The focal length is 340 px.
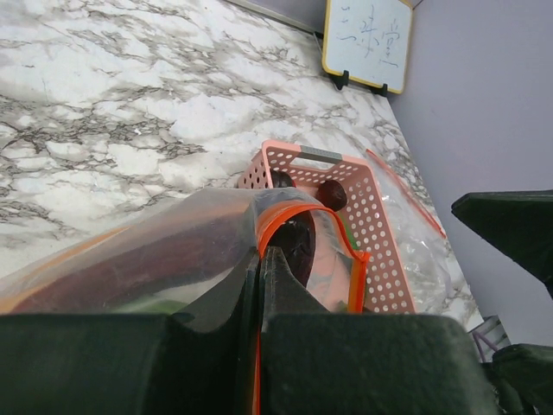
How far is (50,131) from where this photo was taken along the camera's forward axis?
0.355 m

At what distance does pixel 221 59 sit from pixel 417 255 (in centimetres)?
50.9

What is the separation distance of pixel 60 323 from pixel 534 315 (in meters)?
0.865

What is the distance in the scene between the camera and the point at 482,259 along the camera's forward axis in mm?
746

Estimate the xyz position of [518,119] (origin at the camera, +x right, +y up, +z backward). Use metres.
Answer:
(0.484, 0.187, -0.678)

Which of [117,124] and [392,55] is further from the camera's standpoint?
[392,55]

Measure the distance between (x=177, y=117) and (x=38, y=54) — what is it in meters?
0.164

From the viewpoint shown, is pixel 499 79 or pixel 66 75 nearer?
pixel 66 75

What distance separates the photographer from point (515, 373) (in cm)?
10.4

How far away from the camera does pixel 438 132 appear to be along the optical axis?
806mm

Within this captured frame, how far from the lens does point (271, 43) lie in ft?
2.160

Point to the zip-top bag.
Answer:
[173,242]

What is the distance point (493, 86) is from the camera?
711 mm

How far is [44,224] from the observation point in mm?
319

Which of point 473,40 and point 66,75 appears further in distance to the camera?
point 473,40

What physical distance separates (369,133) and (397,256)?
0.346 m

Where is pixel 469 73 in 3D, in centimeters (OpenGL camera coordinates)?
(42.3, 30.7, -74.6)

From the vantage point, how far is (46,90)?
36.9 centimetres
